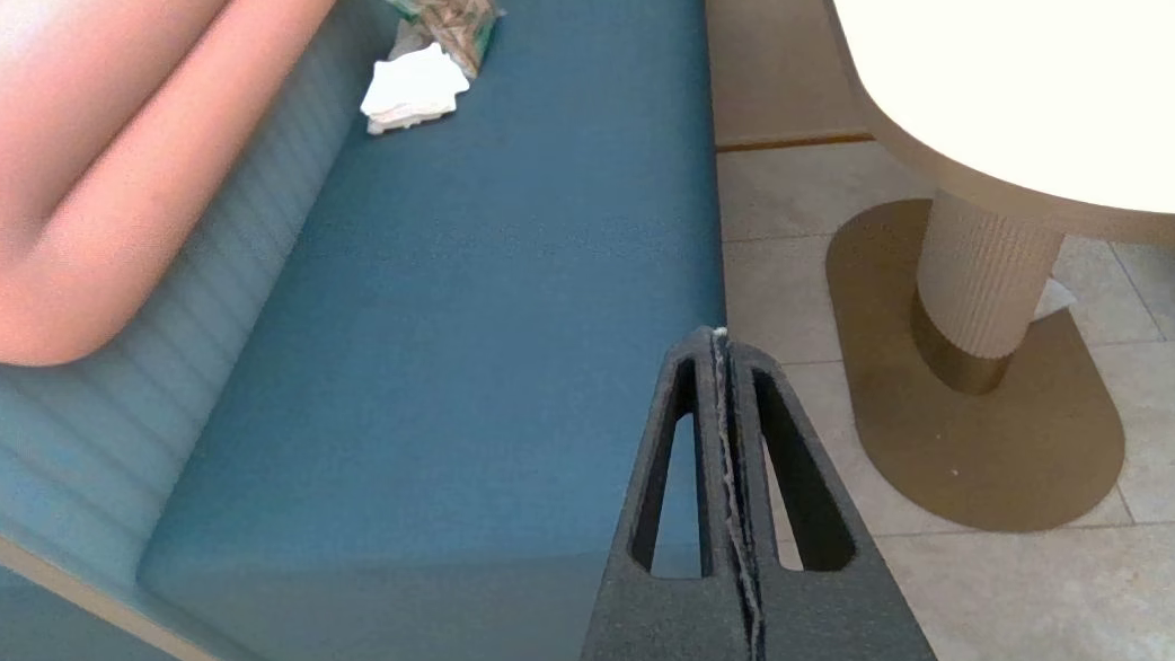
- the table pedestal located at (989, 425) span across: 400 millimeters
